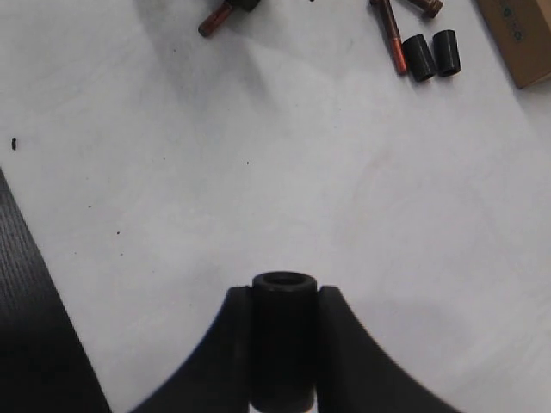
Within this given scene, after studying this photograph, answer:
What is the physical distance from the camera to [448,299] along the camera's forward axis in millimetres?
323

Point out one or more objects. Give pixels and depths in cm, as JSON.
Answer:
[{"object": "black sleeve", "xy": [284, 336], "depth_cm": 10.5}]

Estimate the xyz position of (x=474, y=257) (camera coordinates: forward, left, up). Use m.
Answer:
(0.334, -0.153, -0.054)

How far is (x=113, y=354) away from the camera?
0.878ft

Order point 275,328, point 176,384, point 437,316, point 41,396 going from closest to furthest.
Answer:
point 176,384 → point 275,328 → point 41,396 → point 437,316

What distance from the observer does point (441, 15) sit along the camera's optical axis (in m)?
0.37

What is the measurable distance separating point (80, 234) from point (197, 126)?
0.11m

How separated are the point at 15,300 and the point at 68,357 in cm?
4.7

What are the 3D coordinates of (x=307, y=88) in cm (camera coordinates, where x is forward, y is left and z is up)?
(33.1, -2.2, 7.8)

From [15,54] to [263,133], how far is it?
17.6 centimetres

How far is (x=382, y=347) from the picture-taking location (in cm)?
30.5

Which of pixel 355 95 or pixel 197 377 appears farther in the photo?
pixel 355 95

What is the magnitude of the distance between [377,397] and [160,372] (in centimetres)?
23.7

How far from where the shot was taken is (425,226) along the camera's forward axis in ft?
1.08

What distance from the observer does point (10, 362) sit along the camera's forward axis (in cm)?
25.5

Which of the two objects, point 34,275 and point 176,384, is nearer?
point 176,384

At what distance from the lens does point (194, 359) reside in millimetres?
82

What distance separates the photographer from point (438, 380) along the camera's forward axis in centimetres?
31.0
